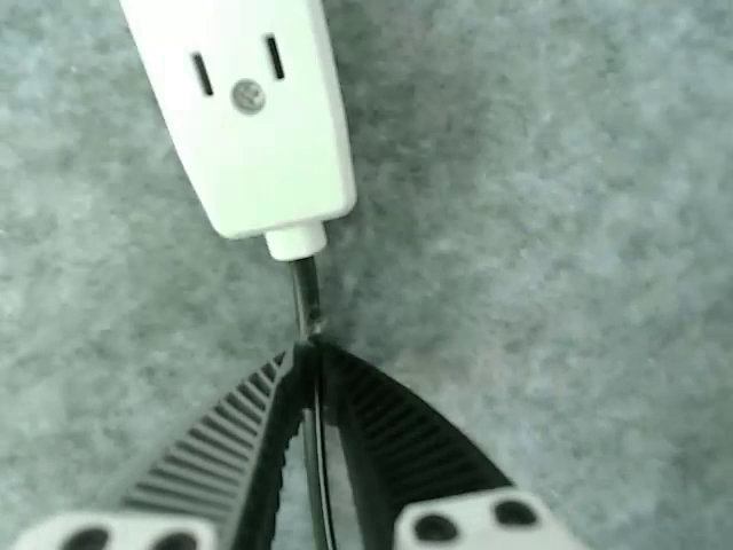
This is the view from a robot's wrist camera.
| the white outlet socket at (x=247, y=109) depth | 3 in. |
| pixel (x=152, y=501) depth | 3 in. |
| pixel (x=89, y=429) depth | 5 in. |
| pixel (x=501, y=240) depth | 5 in. |
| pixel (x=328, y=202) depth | 4 in. |
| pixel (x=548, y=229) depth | 5 in. |
